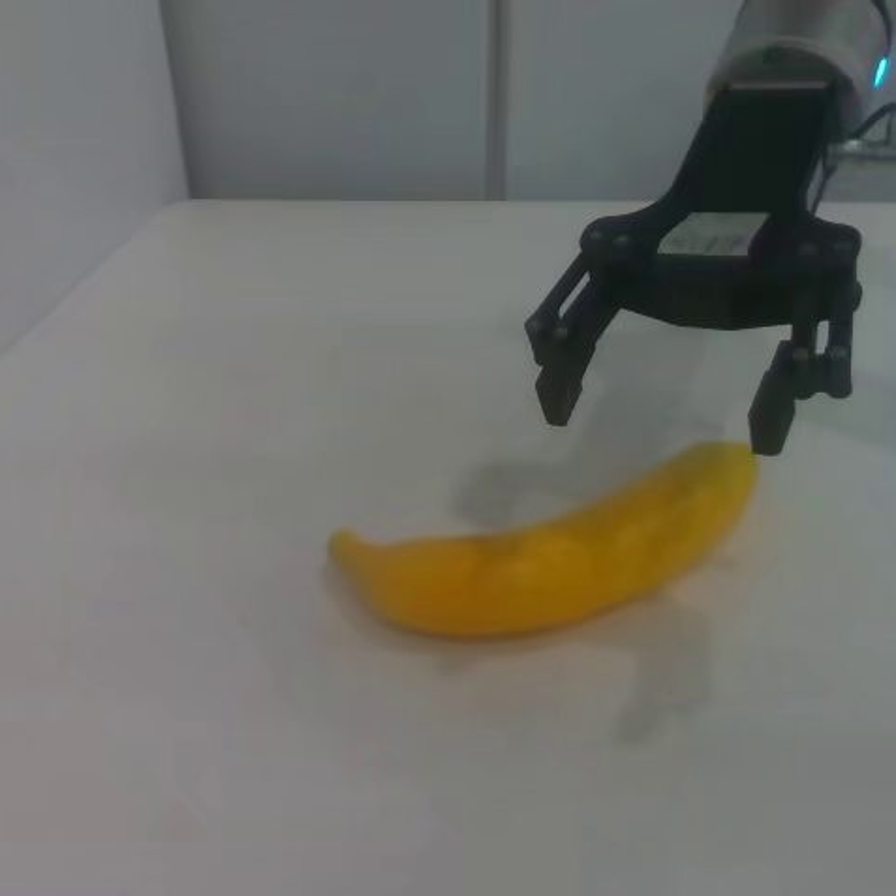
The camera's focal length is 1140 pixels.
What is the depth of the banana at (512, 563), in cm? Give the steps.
Real span ≈ 15.6 cm
Opposite edges: (367, 599), (743, 508)
Apparent span = √((743 − 367)² + (599 − 508)²) = 387 px
Depth = focal length × real span / apparent span = 1140 × 15.6 / 387 = 46.0 cm
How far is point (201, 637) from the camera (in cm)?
44.4
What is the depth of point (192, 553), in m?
0.49
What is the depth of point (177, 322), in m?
0.70
